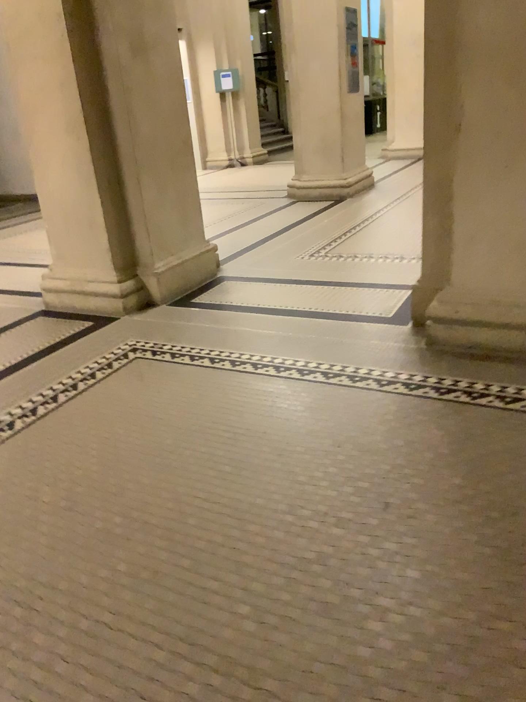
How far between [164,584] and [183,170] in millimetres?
3054

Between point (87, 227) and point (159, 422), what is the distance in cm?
187

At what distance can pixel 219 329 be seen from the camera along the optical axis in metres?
3.35

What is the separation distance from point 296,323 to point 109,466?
148cm

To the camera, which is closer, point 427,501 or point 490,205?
point 427,501

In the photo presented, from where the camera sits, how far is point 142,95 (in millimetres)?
3557

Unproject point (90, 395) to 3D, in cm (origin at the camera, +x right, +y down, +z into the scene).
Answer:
(-81, 24, 275)

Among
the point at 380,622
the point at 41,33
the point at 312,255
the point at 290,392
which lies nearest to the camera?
the point at 380,622

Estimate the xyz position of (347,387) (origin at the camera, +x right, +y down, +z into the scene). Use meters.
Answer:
(0.37, 0.19, 2.52)

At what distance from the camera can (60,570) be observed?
166cm

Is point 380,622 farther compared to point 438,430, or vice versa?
point 438,430

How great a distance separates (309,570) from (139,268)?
2.62 meters

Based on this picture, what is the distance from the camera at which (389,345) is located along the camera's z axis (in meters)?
2.88

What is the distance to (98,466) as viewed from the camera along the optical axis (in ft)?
7.08

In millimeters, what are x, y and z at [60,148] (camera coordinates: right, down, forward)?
(-1249, -1209, 3619)

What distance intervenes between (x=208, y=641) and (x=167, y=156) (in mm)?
3115

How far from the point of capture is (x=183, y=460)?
2131 mm

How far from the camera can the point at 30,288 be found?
14.8ft

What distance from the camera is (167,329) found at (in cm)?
343

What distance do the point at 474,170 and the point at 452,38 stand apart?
55 centimetres

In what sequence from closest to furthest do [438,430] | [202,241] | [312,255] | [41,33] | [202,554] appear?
[202,554], [438,430], [41,33], [202,241], [312,255]

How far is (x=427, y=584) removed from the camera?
1.49 metres

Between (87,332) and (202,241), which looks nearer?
(87,332)
